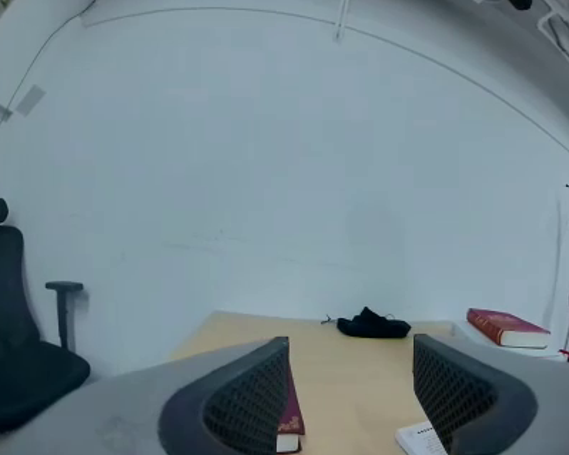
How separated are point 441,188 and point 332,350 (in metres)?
0.800

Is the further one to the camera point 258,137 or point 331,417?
point 258,137

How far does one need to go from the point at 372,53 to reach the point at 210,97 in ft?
2.524

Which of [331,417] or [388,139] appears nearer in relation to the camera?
[331,417]

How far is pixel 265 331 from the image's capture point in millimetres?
631

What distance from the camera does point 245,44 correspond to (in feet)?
2.729

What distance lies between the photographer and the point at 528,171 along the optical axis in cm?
76.9

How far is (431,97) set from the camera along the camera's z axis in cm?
80.3

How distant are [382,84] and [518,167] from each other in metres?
0.978

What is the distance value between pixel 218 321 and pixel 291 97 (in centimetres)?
85.1

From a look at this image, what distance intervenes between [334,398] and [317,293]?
44.4 centimetres

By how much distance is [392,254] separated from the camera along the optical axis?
0.763 meters

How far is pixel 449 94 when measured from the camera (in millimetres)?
803

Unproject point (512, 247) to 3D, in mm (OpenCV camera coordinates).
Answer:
(1215, 107, 746)

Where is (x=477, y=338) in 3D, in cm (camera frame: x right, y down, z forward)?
(52.0, 32.6, 40.4)

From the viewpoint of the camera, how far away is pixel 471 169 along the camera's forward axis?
0.776 metres

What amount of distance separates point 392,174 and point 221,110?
2.380 ft

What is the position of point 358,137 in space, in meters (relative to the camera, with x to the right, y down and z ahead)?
(0.282, -0.367, 0.794)

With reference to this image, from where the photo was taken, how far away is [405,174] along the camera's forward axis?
0.781 m

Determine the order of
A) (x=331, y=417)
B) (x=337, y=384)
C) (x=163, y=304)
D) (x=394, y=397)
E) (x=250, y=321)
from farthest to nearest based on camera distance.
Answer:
(x=163, y=304) → (x=250, y=321) → (x=337, y=384) → (x=394, y=397) → (x=331, y=417)

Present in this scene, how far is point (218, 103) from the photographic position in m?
0.814

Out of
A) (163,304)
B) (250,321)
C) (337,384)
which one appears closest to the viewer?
(337,384)

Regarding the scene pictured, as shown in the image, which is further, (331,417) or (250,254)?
(250,254)
